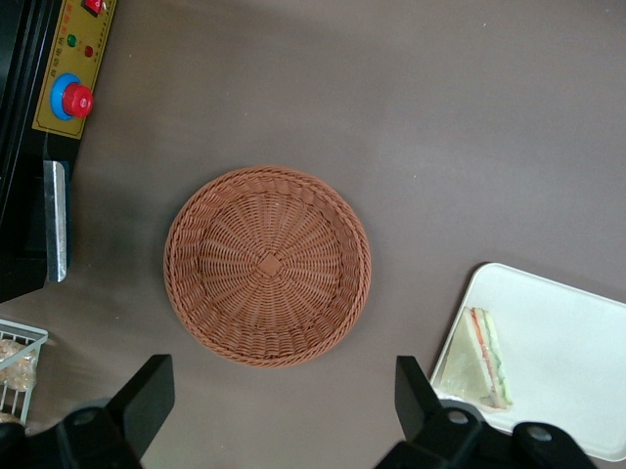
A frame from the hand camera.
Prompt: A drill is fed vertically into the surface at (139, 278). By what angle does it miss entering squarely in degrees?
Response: approximately 0 deg

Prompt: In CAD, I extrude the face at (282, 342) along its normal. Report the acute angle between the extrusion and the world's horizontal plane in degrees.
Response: approximately 39 deg

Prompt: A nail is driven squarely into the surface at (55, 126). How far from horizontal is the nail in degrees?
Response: approximately 4 deg

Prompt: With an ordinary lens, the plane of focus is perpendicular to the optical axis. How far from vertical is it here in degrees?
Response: approximately 82 deg

